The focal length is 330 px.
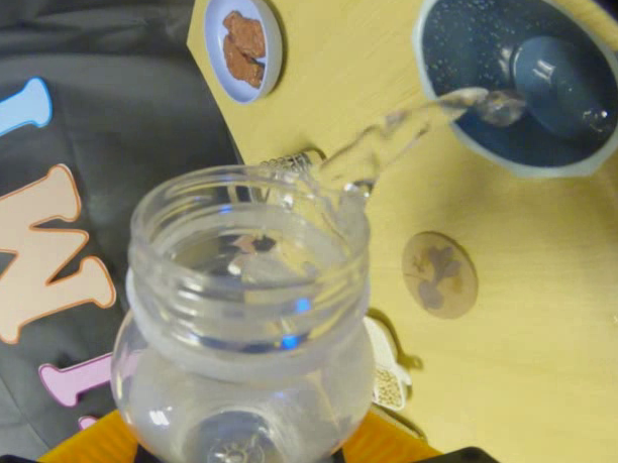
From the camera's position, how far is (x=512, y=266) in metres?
0.203

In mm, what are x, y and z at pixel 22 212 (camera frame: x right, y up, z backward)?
(-570, 66, -489)

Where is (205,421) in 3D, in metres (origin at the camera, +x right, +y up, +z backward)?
(-0.025, -0.057, -0.070)

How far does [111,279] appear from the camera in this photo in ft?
1.792

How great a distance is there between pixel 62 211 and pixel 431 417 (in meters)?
0.745

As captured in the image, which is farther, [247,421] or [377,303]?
[377,303]

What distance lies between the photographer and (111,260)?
552mm

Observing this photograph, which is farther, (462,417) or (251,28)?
(251,28)

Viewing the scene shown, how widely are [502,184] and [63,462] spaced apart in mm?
269

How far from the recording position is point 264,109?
425mm

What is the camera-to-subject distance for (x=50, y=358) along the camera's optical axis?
1.546 ft

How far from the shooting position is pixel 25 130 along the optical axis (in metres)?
0.505

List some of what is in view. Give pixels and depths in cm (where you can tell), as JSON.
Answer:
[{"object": "clear bottle", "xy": [245, 335]}, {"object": "dark blue cup", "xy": [523, 78]}, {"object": "wooden table", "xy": [556, 335]}, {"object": "round coaster", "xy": [440, 274], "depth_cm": 27.1}, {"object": "clear stream", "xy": [395, 131]}]

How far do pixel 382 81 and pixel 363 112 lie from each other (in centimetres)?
4.3

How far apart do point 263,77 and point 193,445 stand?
0.403 metres

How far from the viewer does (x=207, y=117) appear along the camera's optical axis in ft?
2.152

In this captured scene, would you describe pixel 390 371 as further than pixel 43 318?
No

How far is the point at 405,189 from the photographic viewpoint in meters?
0.274
